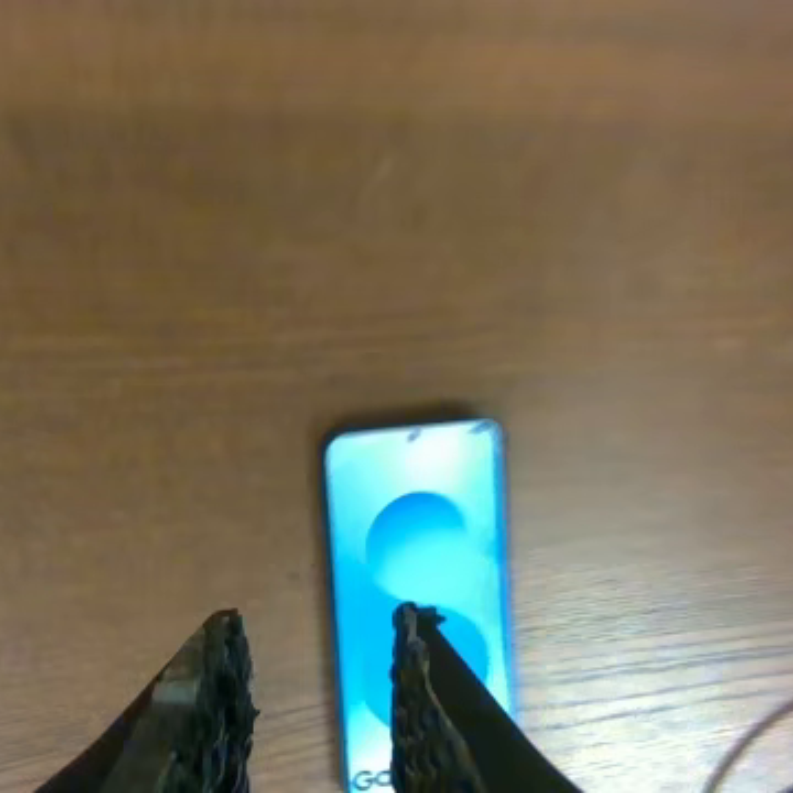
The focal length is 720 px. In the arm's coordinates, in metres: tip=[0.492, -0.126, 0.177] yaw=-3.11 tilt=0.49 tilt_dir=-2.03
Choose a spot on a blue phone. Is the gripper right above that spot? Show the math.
Blue phone: at (415, 481)
Where the gripper would land: (216, 471)
Error right in the image ≈ 0.078 m
Error up in the image ≈ -0.004 m
Image right, in the arm's axes = (cos(yaw), sin(yaw)) = (cos(-3.11), sin(-3.11)) = (-1.000, -0.032)
Image up, in the arm's axes = (-sin(yaw), cos(yaw)) = (0.032, -1.000)
Move = error right × image right + error up × image up = 0.078 × (-1.000, -0.032) + (-0.004) × (0.032, -1.000) = (-0.078, 0.002) m
Target = tip + move = (0.492, -0.126) + (-0.078, 0.002) = (0.414, -0.124) m
Distance to move = √((-0.078)² + 0.002²) = 0.078 m
Lined up (within 0.02 m)? 0.078 ≥ 0.02, so no
